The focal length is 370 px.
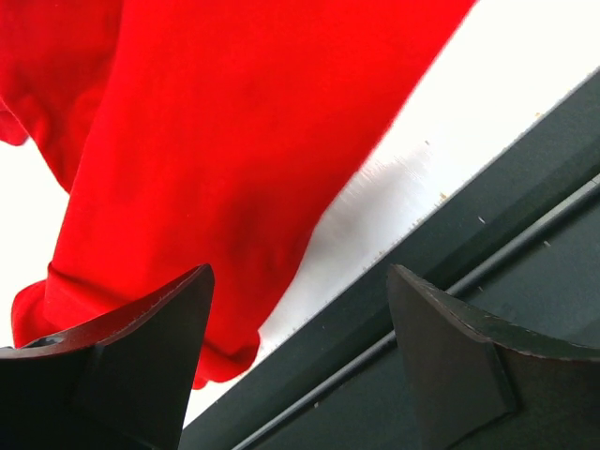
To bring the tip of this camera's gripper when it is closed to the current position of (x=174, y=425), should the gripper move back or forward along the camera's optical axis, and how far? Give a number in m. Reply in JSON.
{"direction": "back", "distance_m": 0.042}

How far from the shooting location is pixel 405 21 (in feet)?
0.390

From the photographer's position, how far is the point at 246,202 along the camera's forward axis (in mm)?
156

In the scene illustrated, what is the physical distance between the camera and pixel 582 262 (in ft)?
0.468

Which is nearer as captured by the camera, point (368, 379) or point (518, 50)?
point (518, 50)

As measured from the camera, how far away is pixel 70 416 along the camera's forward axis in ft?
0.203

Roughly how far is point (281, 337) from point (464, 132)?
0.135 m

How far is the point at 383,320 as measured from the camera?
0.180 meters

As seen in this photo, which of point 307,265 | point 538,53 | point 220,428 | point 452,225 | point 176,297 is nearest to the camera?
point 176,297

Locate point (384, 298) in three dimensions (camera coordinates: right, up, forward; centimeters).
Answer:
(4.0, -3.2, 17.6)

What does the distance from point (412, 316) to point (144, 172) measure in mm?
123

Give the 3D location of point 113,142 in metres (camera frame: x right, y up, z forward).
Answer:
(-0.080, 0.038, 0.156)

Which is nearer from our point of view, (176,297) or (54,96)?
(176,297)

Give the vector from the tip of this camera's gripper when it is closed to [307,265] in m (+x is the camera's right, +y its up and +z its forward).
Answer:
(0.004, 0.000, 0.033)

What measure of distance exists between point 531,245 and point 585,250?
0.060 ft

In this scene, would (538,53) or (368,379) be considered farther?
(368,379)

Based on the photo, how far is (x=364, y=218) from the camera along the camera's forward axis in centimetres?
16.7

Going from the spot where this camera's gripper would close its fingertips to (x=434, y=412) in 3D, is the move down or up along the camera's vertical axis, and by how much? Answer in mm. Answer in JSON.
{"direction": "down", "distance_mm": 31}

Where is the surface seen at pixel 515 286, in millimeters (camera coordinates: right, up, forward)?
(90, -23, 154)

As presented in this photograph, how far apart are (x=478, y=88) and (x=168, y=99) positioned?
0.393ft

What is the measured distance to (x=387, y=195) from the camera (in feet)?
0.525

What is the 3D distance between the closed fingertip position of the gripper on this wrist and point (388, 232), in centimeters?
4.6

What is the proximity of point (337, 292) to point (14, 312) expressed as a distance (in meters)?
0.179

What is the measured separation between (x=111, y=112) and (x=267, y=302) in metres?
0.110

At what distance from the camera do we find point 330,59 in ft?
0.418

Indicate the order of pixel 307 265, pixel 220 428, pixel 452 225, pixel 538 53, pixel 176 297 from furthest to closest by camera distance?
pixel 220 428 → pixel 307 265 → pixel 452 225 → pixel 538 53 → pixel 176 297

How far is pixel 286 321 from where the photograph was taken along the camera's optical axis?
196 millimetres
